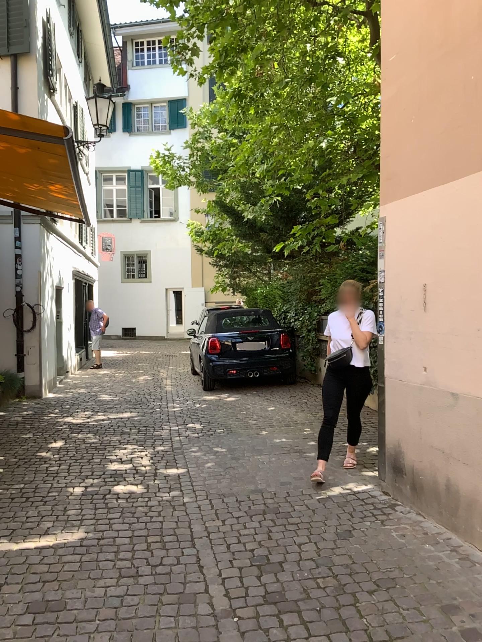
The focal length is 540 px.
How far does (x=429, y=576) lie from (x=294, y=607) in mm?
758

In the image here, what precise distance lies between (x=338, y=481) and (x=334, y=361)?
3.16ft

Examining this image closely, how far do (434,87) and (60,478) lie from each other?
159 inches

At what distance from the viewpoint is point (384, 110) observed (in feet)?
13.2

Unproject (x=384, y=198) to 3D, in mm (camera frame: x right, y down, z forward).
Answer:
(1071, -913, 4043)

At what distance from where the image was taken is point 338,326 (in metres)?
4.50

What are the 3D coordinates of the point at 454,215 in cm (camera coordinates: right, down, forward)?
(128, -62, 323)

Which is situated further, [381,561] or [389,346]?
[389,346]

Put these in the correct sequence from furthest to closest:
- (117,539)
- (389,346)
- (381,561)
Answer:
1. (389,346)
2. (117,539)
3. (381,561)

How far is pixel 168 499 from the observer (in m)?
4.01

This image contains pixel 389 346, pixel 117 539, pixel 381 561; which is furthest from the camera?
pixel 389 346

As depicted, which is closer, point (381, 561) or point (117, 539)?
point (381, 561)

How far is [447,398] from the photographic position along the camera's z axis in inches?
131

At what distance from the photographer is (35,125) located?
3850mm

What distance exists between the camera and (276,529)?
3.44 m

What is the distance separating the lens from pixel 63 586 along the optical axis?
2.76 meters

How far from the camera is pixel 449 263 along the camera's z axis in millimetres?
3291

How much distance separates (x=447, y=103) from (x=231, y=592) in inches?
120

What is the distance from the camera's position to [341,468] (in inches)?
178

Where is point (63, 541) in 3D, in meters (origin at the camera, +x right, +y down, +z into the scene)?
(-1.09, 1.36, 3.28)

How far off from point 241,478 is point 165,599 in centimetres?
180

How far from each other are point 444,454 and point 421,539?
1.74ft
